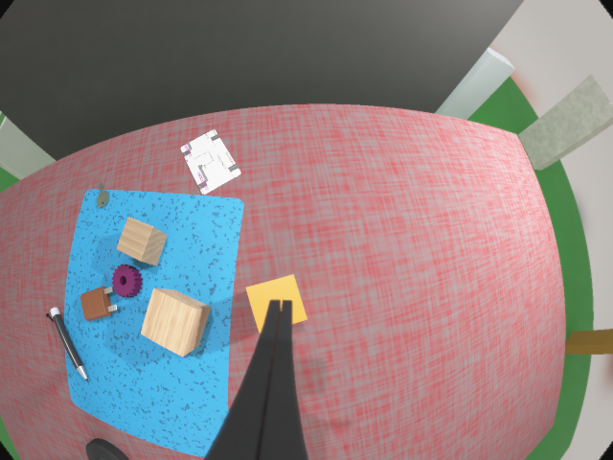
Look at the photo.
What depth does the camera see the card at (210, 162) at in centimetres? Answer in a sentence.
In this image, the depth of the card at (210, 162) is roughly 26.6 centimeters.

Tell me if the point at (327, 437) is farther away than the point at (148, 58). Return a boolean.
false

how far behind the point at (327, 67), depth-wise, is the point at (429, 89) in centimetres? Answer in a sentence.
The front-to-back separation from the point at (327, 67) back to the point at (429, 89) is 9.4 centimeters.

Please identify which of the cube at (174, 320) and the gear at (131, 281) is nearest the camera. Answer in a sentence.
Comparing how far the cube at (174, 320) and the gear at (131, 281) are from the camera, the nearer is the cube.

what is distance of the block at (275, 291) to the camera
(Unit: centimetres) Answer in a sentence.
The block at (275, 291) sits 18.1 centimeters from the camera.

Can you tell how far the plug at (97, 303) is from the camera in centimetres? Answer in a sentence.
In camera coordinates, the plug at (97, 303) has a depth of 18.5 centimeters.

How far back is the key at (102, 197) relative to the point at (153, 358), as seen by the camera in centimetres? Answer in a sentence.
Seen from the camera, the key at (102, 197) lies further off than the point at (153, 358) by about 3.5 centimeters.

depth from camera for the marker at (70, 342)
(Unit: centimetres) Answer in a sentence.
Seen from the camera, the marker at (70, 342) lies at a depth of 16.6 centimeters.

